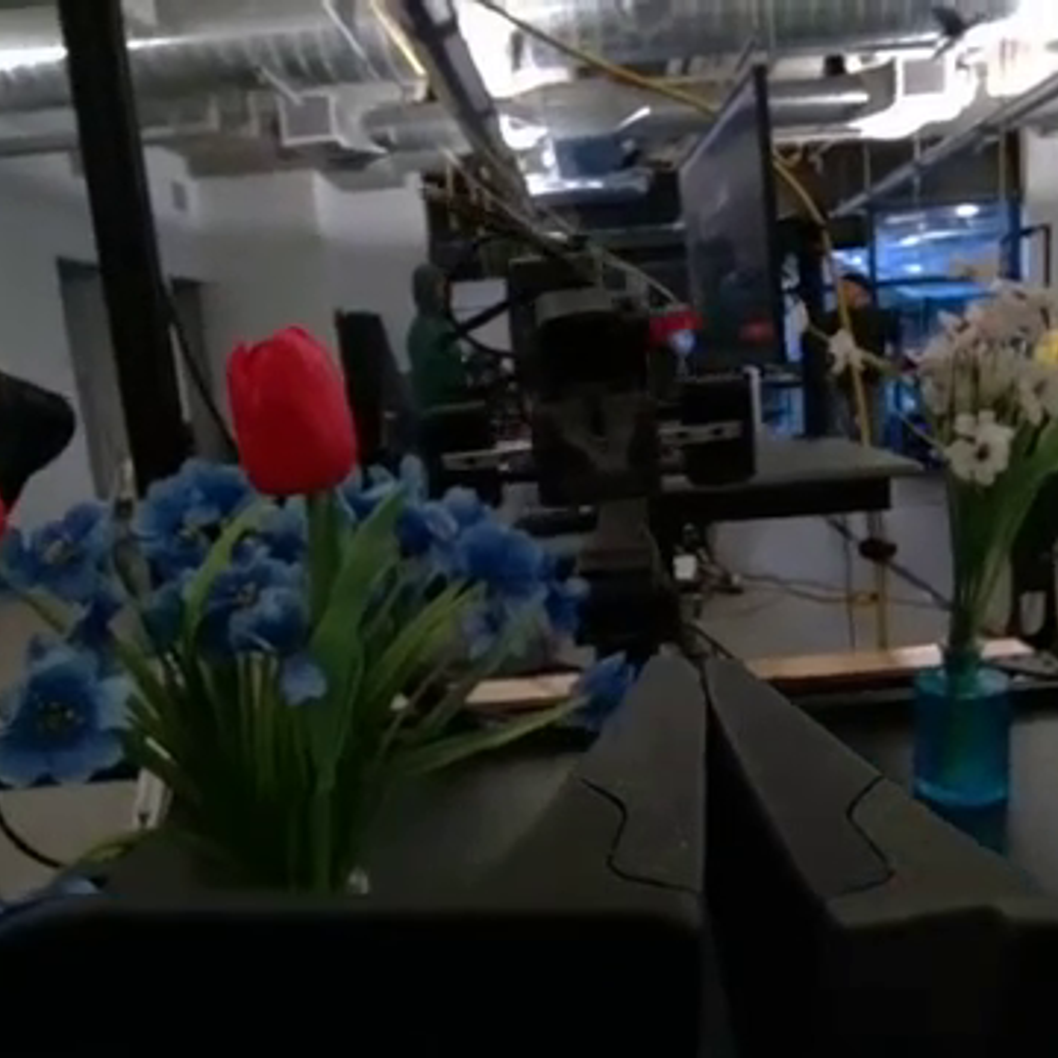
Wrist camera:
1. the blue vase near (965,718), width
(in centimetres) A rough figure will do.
roughly 6 cm
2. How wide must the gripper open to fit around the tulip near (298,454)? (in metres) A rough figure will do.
Approximately 0.03 m.
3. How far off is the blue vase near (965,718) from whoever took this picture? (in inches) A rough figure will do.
The depth is 25 in.
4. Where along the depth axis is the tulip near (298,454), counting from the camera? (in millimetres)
It's roughly 263 mm from the lens.
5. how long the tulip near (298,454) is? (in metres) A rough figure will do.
0.04 m end to end.
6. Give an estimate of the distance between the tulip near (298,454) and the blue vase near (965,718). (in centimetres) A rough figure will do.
I get 52 cm.
